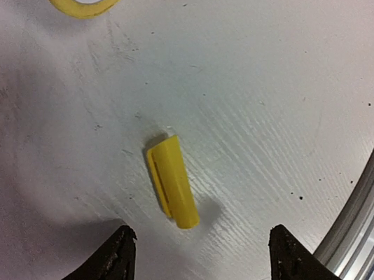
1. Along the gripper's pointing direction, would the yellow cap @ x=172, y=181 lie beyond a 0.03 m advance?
No
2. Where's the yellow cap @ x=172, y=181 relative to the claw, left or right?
Left
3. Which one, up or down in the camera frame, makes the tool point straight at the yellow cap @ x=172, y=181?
Up
